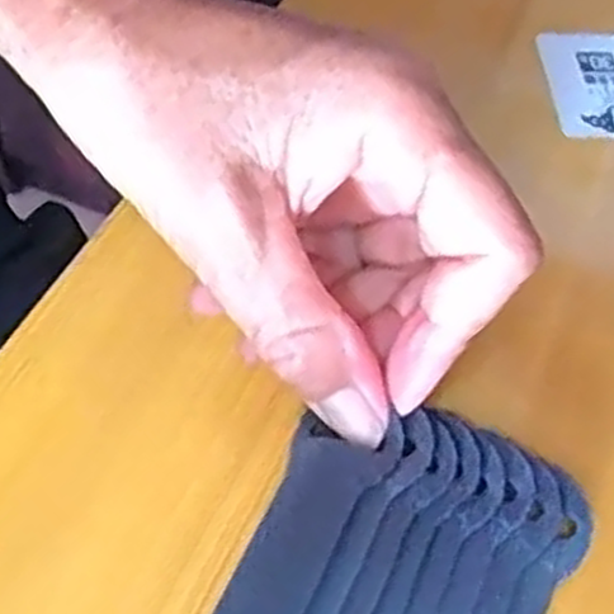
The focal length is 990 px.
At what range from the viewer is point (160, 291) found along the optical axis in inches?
10.12

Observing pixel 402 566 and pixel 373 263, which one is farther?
pixel 373 263

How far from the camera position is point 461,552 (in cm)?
20.8

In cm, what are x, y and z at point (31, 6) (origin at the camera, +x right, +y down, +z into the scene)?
(-5.9, -6.5, 21.3)

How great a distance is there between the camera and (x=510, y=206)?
0.673ft

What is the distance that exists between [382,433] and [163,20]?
101mm

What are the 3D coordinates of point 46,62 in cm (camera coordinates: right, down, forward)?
(-5.5, -5.2, 21.0)

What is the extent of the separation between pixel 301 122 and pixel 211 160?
2.0 centimetres

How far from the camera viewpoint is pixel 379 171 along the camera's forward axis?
20.5 cm

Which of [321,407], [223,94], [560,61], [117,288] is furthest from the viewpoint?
[560,61]

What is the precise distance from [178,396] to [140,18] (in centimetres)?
8.8

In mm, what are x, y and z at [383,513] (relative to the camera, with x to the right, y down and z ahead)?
(16, 43, 212)

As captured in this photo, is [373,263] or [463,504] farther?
[373,263]

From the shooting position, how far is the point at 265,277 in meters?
0.21

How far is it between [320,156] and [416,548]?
8.4 cm

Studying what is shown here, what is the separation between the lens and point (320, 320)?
0.21 metres

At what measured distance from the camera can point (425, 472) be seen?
0.22 metres

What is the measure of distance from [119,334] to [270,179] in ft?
0.21

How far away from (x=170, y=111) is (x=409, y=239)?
2.71 inches

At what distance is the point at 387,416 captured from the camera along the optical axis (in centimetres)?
22.2

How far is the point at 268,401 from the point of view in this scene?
23.3 cm

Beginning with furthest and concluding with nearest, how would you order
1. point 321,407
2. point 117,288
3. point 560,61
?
1. point 560,61
2. point 117,288
3. point 321,407

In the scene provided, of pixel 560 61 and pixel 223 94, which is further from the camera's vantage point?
pixel 560 61
